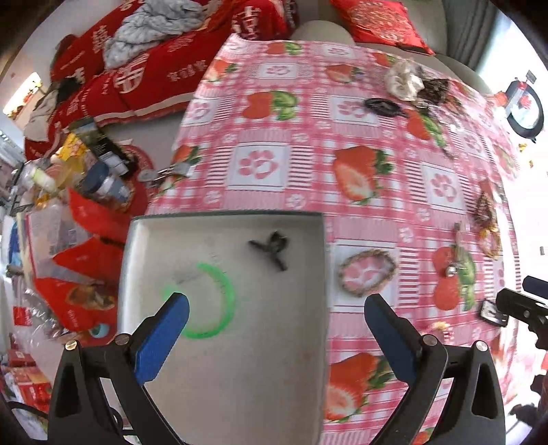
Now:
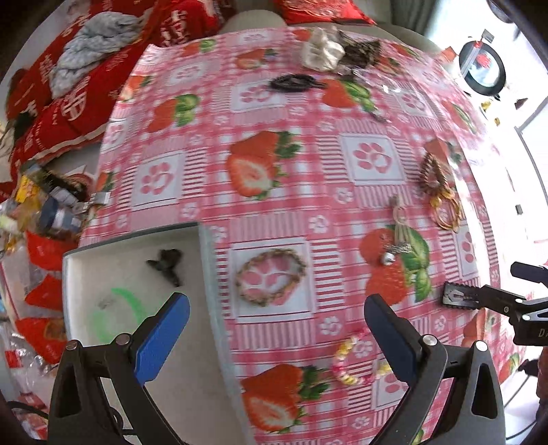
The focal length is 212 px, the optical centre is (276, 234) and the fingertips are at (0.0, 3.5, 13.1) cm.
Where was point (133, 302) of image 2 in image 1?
[221, 280]
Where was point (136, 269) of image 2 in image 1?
[229, 247]
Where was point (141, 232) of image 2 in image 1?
[246, 211]
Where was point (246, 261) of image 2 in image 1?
[350, 256]
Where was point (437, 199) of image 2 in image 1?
[485, 230]
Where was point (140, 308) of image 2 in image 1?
[230, 288]
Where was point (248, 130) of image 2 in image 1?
[348, 141]
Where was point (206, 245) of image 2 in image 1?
[325, 236]
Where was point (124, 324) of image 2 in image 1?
[202, 302]
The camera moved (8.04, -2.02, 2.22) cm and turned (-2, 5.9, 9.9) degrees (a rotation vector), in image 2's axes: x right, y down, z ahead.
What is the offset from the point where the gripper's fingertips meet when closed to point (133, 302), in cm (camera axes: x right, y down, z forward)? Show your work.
Same point in image 1: (221, 280)
Lens distortion: too large to triangulate
Estimated depth ≈ 17.1 cm
Right of the camera ≈ -14.5 cm
Down from the camera ≈ 6.9 cm
Offset = (right, down, depth) - fingertips = (-14.5, 6.9, 17.1) - (0.0, 3.5, 13.1) = (-14.5, 3.4, 4.0) cm
If I closed now, would that point be between the fingertips? no
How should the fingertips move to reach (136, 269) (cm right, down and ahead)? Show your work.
Same point in image 1: (229, 247)
Lens distortion: too large to triangulate
Estimated depth ≈ 18.3 cm
Right of the camera ≈ -14.6 cm
Down from the camera ≈ 3.7 cm
Offset = (right, down, depth) - fingertips = (-14.6, 3.7, 18.3) - (0.0, 3.5, 13.1) = (-14.6, 0.2, 5.2) cm
If I closed now, would that point be between the fingertips? no
